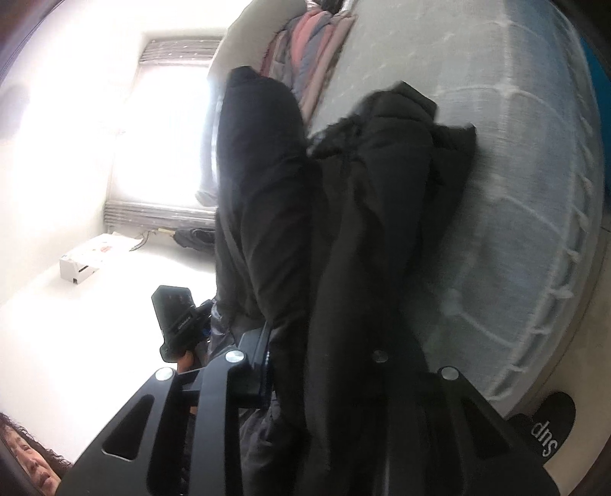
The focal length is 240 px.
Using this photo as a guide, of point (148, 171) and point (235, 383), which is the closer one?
point (235, 383)

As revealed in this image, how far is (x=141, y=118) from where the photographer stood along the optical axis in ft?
6.43

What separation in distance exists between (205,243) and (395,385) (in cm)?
243.6

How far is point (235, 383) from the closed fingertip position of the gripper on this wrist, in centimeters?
6.6

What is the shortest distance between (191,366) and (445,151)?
34.2cm

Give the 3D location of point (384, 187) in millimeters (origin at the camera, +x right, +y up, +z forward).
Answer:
(35, 28, 92)

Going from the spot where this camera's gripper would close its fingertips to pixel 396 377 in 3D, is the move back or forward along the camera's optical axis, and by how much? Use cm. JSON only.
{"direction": "back", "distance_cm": 6.4}

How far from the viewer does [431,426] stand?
0.05 meters

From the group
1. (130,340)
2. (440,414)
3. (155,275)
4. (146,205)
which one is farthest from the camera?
(146,205)

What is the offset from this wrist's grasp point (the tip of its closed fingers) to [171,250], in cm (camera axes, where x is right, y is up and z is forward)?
(-142.7, 7.0, 219.0)

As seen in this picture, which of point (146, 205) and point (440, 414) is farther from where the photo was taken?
point (146, 205)

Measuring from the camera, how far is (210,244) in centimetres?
228.7

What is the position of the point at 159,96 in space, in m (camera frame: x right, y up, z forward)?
(-1.659, 1.836, 1.917)

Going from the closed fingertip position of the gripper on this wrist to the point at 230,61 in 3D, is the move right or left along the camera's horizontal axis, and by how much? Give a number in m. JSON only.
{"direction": "left", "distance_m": 0.206}

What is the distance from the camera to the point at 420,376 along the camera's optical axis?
0.07 metres

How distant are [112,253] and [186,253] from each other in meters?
0.88

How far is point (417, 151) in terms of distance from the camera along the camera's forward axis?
93 millimetres

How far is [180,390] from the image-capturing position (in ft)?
0.20

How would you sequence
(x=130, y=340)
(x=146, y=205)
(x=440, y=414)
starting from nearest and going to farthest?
(x=440, y=414), (x=130, y=340), (x=146, y=205)

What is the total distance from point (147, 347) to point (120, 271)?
36.15 inches

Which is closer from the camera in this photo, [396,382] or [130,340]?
[396,382]

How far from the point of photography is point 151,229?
7.709ft

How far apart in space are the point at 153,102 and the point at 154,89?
0.19m

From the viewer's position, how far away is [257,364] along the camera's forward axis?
79mm

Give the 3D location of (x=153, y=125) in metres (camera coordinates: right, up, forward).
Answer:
(-1.695, 1.472, 2.023)

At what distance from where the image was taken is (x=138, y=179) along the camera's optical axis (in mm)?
2188

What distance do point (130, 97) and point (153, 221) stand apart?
1.68m
